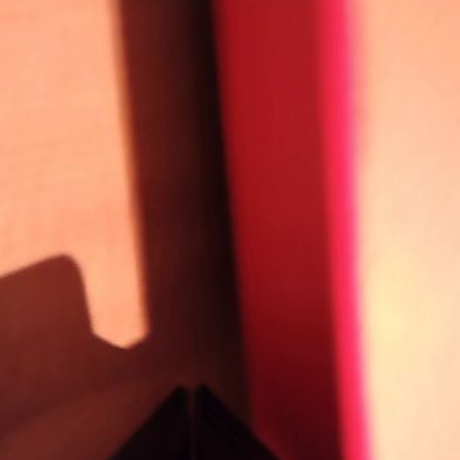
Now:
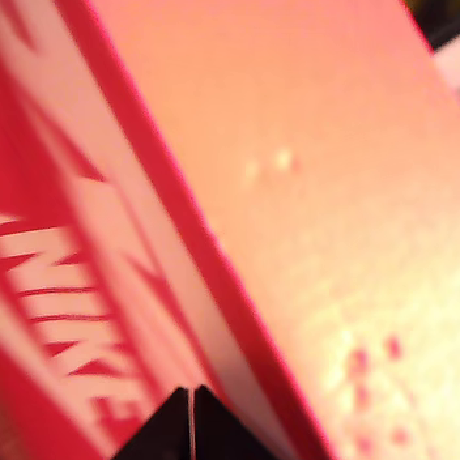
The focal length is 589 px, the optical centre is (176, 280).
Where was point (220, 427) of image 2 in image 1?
on the gripper
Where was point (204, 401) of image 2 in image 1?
on the gripper
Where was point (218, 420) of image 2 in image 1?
on the gripper
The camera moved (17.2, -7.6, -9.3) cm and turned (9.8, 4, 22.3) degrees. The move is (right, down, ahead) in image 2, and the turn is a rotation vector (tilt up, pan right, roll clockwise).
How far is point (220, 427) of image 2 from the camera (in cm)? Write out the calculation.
In image 1: it moves with the camera, so can't triangulate
Estimated depth: about 10.8 cm
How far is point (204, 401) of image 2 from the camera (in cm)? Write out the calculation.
In image 1: it moves with the camera, so can't triangulate
Estimated depth: about 12.1 cm
